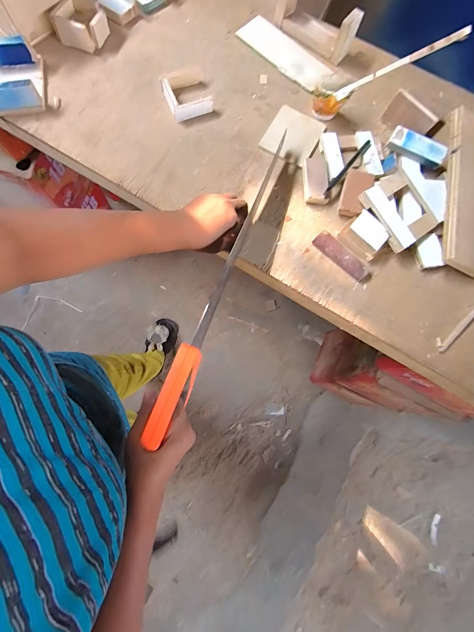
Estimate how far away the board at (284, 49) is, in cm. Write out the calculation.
Edge pixels: (246, 24), (321, 83)
Physical size ≈ 18.7 cm
Size in the image = √((321 − 246)² + (83 − 24)²) = 95 px
Focal length ≈ 290 px
Distance = focal length × physical size ÷ size in the image = 290 × 18.7 ÷ 95 = 57.1 cm
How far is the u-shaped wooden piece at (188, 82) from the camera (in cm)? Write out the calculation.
Edge pixels: (177, 72), (196, 118)
Physical size ≈ 9.1 cm
Size in the image = √((196 − 177)² + (118 − 72)²) = 50 px
Distance = focal length × physical size ÷ size in the image = 290 × 9.1 ÷ 50 = 52.8 cm
